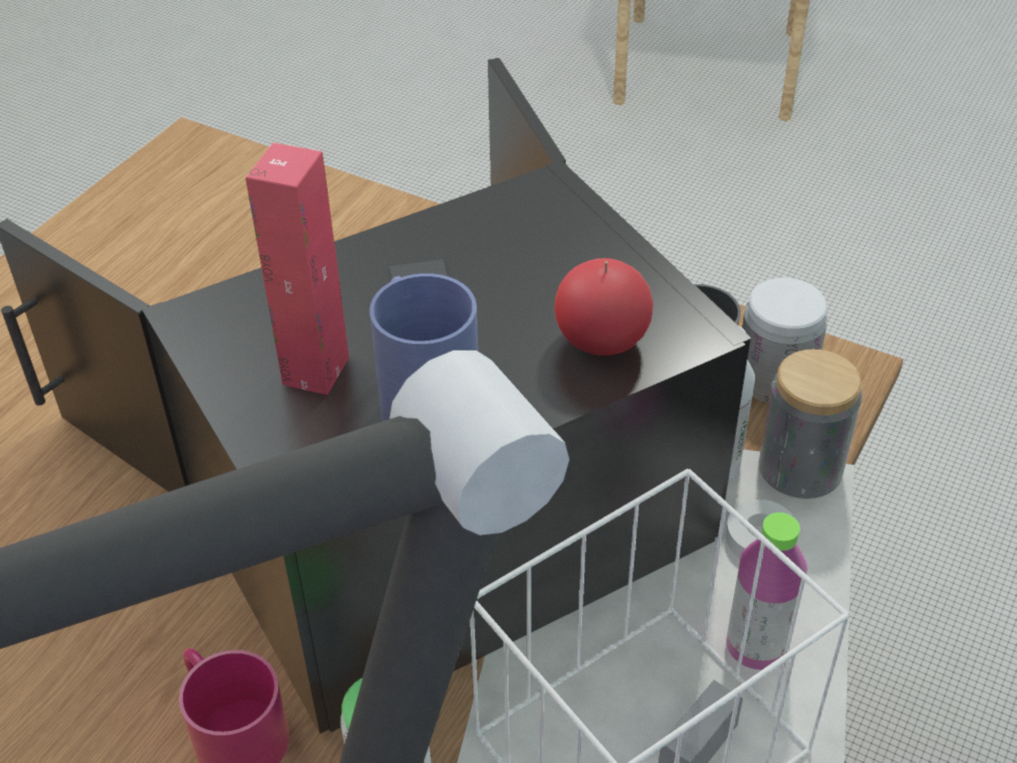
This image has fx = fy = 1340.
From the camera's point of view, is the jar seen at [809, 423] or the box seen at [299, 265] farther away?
jar
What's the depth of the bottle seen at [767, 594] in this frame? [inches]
44.5
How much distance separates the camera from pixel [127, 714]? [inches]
46.5
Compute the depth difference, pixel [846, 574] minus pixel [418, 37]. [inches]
-80.5
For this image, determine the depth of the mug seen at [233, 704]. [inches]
46.5
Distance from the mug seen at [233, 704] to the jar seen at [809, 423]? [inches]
23.1
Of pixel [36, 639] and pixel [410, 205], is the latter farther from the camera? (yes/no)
yes
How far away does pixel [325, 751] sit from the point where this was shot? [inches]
45.4
